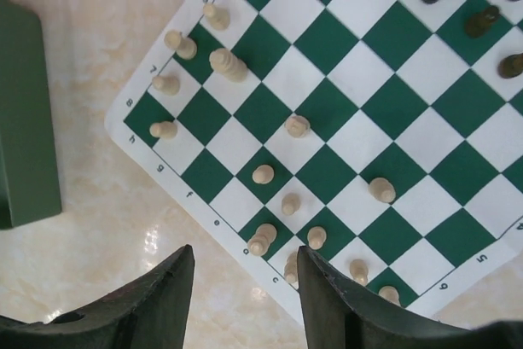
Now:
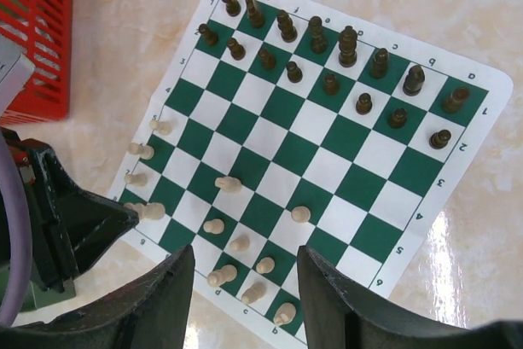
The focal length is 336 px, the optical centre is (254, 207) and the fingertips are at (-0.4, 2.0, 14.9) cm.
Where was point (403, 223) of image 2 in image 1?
[499, 231]
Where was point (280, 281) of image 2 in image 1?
[326, 257]
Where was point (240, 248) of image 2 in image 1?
[286, 209]
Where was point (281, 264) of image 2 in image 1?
[334, 238]
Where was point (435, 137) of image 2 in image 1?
out of view
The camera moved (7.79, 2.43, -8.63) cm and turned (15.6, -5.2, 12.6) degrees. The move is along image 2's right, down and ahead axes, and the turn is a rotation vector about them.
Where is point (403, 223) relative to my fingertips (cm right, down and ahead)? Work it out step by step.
Match in image 1: (499, 231)
Lens distortion: small
With the camera's turn undone = (499, 231) rotated by (-15.6, 5.2, -12.6) degrees = (569, 266)
Parallax in x = 569 - 403 = 166 px
Pixels from centre = 569 - 254 = 315 px
Depth = (focal length * move right - pixels from centre * move ahead) / parallax = (336 * 7.79 - 315 * (-8.63)) / 166 = (2617.44 - (-2718.45)) / 166 = 5335.89 / 166 = 32.1 cm
Right of the camera = (x - centre x) * depth / focal length = (403 - 254) * 32.1 / 336 = 14.2 cm
Down from the camera = (y - centre y) * depth / focal length = (223 - 207) * 32.1 / 336 = 1.5 cm
Offset = (right, down, depth) - fingertips = (14.2, 1.5, 32.1) - (-0.4, 2.0, 14.9) = (14.6, -0.5, 17.2) cm
Would closing now pinch that exact spot? no
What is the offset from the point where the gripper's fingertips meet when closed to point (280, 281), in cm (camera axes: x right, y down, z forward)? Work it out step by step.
Match in image 1: (326, 257)
Lens distortion: small
With the camera's turn undone = (326, 257) rotated by (-15.6, 5.2, -12.6) degrees = (386, 336)
Parallax in x = 386 - 280 = 106 px
Pixels from centre = 386 - 254 = 132 px
Depth = (focal length * move right - pixels from centre * move ahead) / parallax = (336 * 7.79 - 132 * (-8.63)) / 106 = (2617.44 - (-1139.16)) / 106 = 3756.6 / 106 = 35.4 cm
Right of the camera = (x - centre x) * depth / focal length = (280 - 254) * 35.4 / 336 = 2.7 cm
Down from the camera = (y - centre y) * depth / focal length = (281 - 207) * 35.4 / 336 = 7.8 cm
Offset = (right, down, depth) - fingertips = (2.7, 7.8, 35.4) - (-0.4, 2.0, 14.9) = (3.1, 5.8, 20.5) cm
Would closing now pinch that exact spot? no
